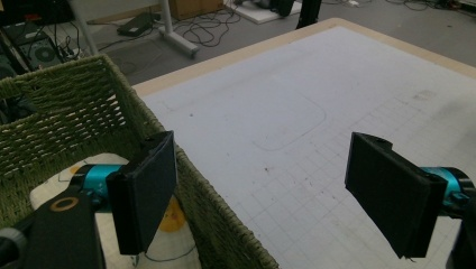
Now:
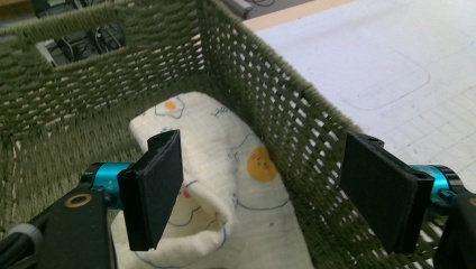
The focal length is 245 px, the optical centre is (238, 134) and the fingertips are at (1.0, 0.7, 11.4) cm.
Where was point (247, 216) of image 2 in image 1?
out of view
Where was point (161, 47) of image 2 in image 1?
[75, 111]
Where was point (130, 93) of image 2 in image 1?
[47, 155]
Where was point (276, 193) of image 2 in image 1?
[183, 241]
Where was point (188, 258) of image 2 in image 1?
out of view
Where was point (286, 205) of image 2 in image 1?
[191, 252]
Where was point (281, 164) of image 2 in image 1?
[188, 212]
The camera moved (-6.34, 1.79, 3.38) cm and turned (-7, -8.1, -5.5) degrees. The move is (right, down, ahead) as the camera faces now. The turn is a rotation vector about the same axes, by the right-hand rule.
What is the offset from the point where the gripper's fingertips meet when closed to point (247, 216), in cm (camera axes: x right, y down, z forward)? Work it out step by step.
Same point in image 1: out of view, so can't triangulate
Depth ≈ 21.2 cm
Right of the camera = (x - centre x) · depth / focal length = (247 - 238) · 21.2 / 245 = 0.8 cm
Down from the camera = (y - centre y) · depth / focal length = (216 - 134) · 21.2 / 245 = 7.1 cm
From the fingertips = (right, down, depth) - fingertips = (0.8, 7.1, 21.2) - (1.0, 0.7, 11.4) = (-0.2, 6.4, 9.8) cm
Between the fingers? no
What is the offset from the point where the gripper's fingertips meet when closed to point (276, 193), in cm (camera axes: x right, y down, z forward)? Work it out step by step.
Same point in image 1: (183, 241)
Lens distortion: small
With the camera's turn undone = (183, 241) rotated by (7, 8.1, 5.5) degrees = (212, 201)
Shift in x = 212 - 276 = -64 px
Pixels from centre = 212 - 238 = -26 px
Depth = (focal length · move right - pixels from centre · move ahead) / shift = (245 · (-6.34) - (-26) · 3.38) / (-64) = (-1553.3 - (-87.88)) / (-64) = -1465.42 / (-64) = 22.9 cm
Right of the camera = (x - centre x) · depth / focal length = (276 - 238) · 22.9 / 245 = 3.6 cm
Down from the camera = (y - centre y) · depth / focal length = (193 - 134) · 22.9 / 245 = 5.5 cm
From the fingertips = (right, down, depth) - fingertips = (3.6, 5.5, 22.9) - (1.0, 0.7, 11.4) = (2.6, 4.8, 11.5) cm
Between the fingers? no
